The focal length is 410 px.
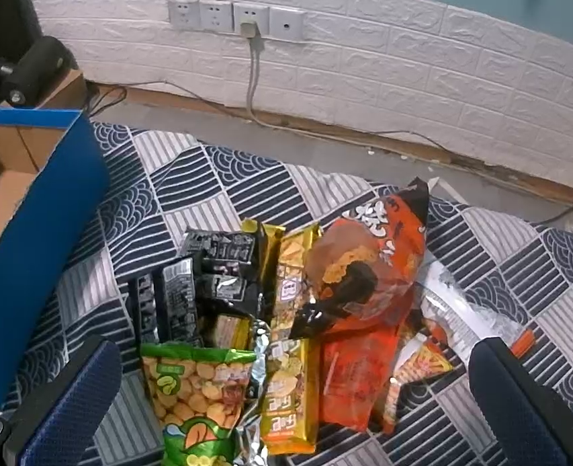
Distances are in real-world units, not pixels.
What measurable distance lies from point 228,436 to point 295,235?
20.4 centimetres

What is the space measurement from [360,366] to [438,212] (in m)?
0.211

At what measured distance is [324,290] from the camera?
288 millimetres

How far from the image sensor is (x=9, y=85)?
0.911 metres

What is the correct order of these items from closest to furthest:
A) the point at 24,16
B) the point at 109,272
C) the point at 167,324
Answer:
1. the point at 167,324
2. the point at 109,272
3. the point at 24,16

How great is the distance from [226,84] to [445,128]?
22.26 inches

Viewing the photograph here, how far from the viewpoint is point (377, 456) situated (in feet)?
1.053

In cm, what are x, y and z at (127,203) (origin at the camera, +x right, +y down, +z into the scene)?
(-18.3, -3.4, 45.5)

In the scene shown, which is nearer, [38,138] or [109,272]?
[109,272]

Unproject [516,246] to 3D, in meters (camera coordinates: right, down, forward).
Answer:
(0.265, 0.016, 0.426)

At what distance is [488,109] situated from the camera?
84.0 centimetres

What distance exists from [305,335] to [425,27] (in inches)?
27.74

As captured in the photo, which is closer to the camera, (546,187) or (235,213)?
(235,213)

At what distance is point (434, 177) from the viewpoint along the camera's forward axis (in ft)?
3.211

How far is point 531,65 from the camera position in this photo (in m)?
0.710

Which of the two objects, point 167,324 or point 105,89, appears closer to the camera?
point 167,324

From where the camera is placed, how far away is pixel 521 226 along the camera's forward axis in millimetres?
434

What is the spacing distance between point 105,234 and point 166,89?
0.795 m

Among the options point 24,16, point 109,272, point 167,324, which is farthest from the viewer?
point 24,16

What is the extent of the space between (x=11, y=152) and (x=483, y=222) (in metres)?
0.615

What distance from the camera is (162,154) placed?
49.4cm

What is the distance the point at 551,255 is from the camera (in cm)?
41.9

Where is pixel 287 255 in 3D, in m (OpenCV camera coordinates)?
(0.001, 0.022, 0.394)
